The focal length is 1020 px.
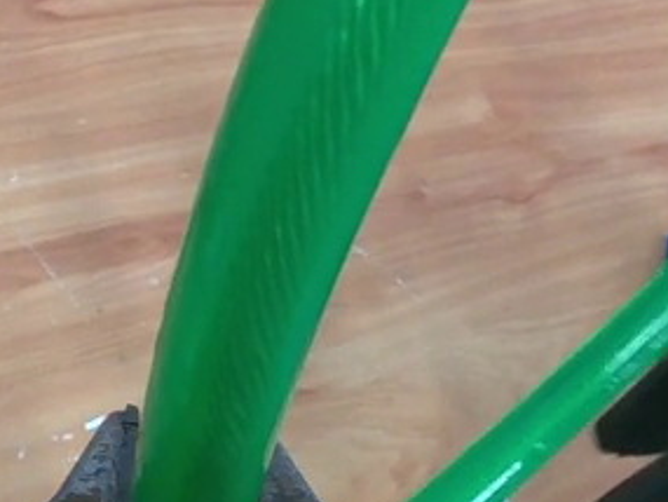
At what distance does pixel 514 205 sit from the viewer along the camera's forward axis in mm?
456

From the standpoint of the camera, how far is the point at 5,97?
0.328 meters

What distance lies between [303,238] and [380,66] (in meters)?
0.015

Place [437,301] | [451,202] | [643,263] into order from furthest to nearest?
[643,263]
[451,202]
[437,301]

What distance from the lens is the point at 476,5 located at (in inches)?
19.51

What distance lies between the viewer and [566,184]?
0.483 meters

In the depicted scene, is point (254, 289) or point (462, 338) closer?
point (254, 289)

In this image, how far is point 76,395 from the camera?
11.88 inches

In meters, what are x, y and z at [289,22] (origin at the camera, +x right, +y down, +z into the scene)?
(-0.004, -0.016, 0.075)

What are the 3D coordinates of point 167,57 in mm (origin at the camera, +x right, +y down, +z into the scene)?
(-62, -71, 374)

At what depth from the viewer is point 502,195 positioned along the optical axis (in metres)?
0.454

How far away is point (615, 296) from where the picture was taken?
1.549ft

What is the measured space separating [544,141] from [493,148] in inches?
1.44

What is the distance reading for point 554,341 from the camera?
0.437m

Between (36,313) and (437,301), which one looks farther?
(437,301)

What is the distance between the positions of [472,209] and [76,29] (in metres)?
0.181

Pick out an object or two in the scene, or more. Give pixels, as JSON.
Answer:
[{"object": "green cable lock", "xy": [294, 146]}]

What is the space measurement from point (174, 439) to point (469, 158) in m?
0.369
